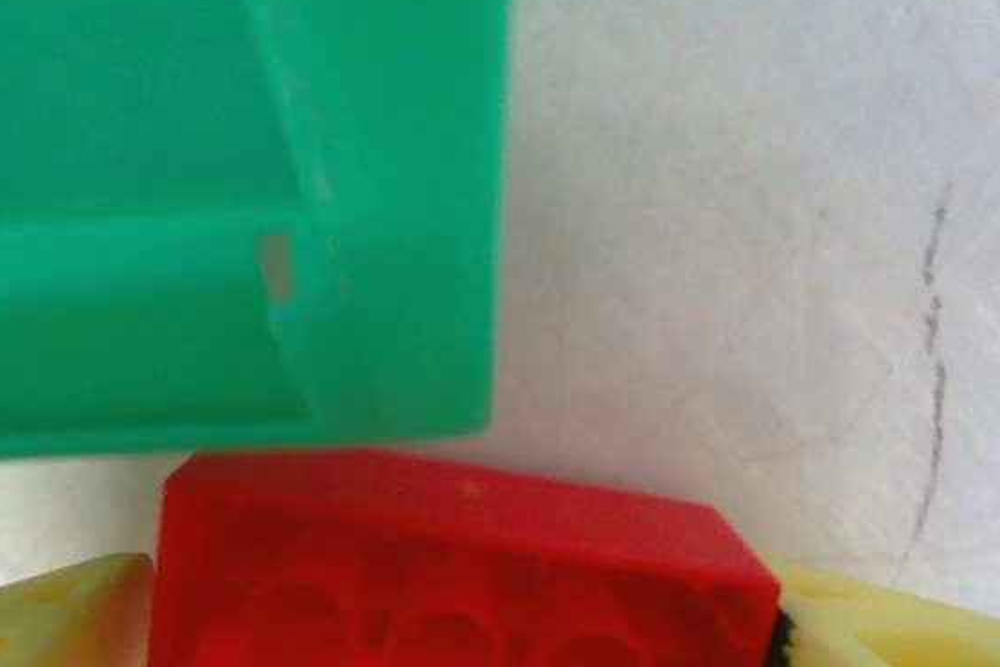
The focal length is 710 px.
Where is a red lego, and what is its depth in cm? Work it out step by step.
Position in the image: (360, 601)
Edges: (155, 602), (776, 602)
Size in pixels = 776 - 155 = 621 px
True size ≈ 6.2 cm
Depth = focal length × true size / size in pixels = 710 × 6.2 / 621 = 7.1 cm
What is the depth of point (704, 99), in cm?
8.6
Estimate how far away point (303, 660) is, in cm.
7.1
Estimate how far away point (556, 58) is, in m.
0.086
